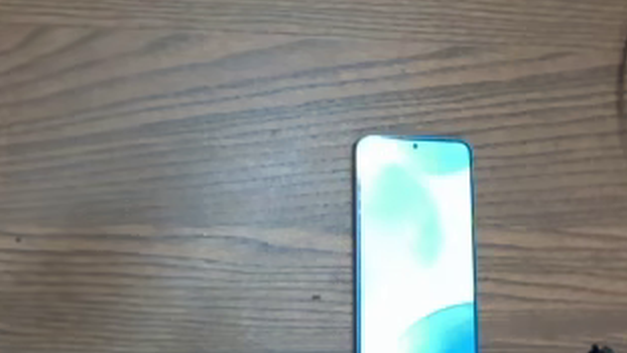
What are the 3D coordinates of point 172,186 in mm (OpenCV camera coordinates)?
(-85, 6, 389)

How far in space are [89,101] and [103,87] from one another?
0.01 metres

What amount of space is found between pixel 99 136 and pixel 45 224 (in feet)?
0.20

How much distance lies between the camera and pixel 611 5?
47.0 centimetres

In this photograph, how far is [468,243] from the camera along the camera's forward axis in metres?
0.42

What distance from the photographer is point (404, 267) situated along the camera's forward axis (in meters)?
0.41

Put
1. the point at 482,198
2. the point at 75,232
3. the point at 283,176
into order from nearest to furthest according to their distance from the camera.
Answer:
the point at 75,232 < the point at 283,176 < the point at 482,198

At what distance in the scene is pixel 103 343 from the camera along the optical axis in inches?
14.58

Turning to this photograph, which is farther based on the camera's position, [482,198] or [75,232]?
[482,198]

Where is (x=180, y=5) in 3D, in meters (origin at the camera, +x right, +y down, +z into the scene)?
(-0.084, -0.108, 0.404)

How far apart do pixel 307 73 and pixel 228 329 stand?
0.17 metres

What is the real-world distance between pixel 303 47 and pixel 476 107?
12.1 centimetres

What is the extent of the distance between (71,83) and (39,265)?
109 mm

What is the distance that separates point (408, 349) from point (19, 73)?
28.6cm

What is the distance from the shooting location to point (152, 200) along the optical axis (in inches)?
15.19

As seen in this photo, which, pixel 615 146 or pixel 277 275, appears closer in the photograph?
pixel 277 275

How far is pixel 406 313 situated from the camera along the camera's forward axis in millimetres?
403

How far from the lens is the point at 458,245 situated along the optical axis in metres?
0.41

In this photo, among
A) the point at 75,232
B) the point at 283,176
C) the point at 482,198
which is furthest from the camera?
the point at 482,198

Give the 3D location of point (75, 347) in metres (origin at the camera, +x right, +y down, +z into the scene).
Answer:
(-0.136, 0.098, 0.367)

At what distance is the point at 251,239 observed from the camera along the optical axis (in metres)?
0.40

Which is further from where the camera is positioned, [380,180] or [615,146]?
[615,146]

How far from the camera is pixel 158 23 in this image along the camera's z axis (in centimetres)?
40.0
